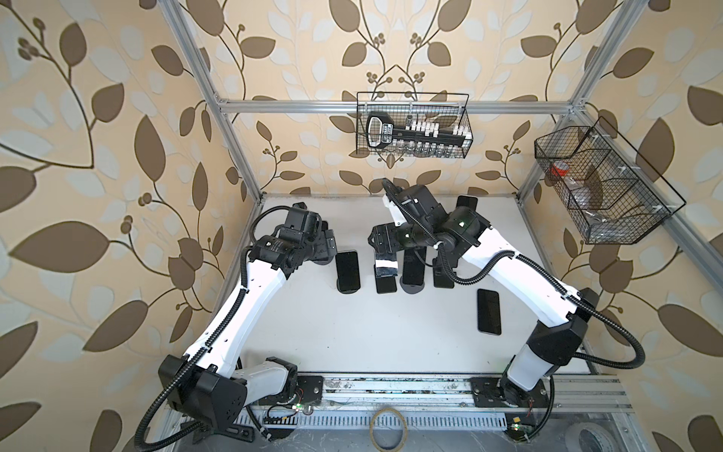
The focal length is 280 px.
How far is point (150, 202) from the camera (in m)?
0.686
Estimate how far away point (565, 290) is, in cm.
42.9
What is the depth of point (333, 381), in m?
0.774
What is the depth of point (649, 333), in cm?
69.8
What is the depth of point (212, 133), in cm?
95.1
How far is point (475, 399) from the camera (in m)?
0.737
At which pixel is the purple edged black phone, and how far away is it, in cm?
(488, 315), 88.3 cm
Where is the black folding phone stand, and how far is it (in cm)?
(441, 279), 95.8 cm
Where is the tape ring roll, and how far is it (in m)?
(404, 423), 0.703 m
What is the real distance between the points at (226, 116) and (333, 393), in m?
0.958
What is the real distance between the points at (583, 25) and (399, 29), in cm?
51.1
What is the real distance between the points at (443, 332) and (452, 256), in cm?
45.8
